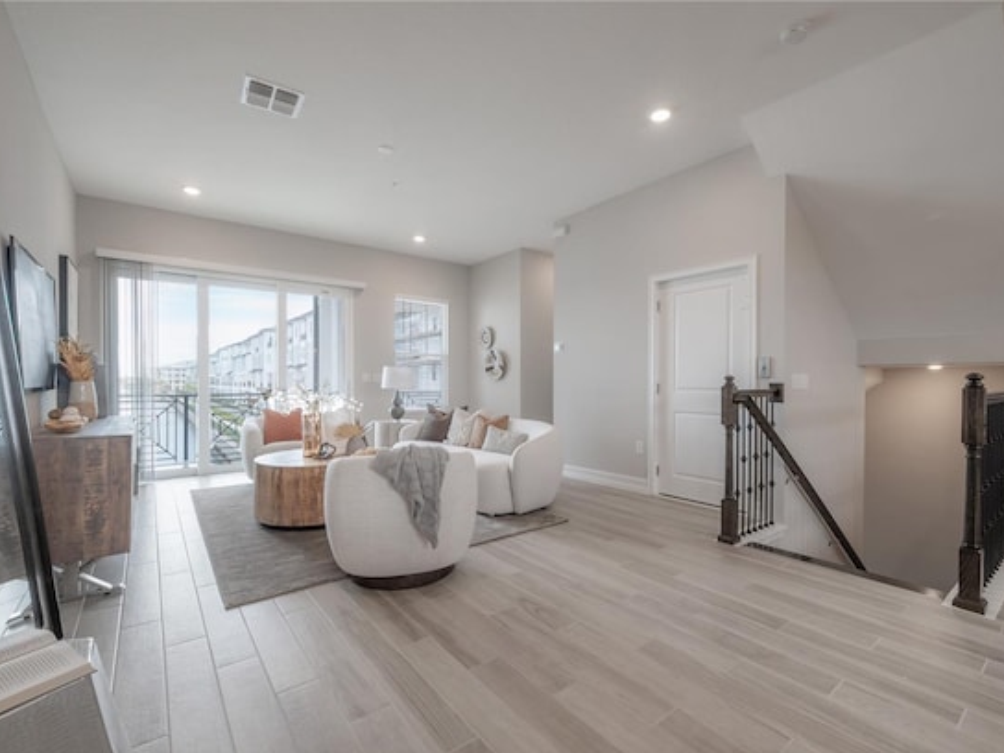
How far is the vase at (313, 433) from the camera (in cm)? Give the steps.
Endpoints: (311, 409), (312, 458)
Actual span: about 40.0 cm
Span in pixels = sqrt((312 - 311)^2 + (458 - 409)^2) = 49 px
Focal length: about 480 px
Depth = focal length * actual span / span in pixels = 480 * 40.0 / 49 = 391.8 cm
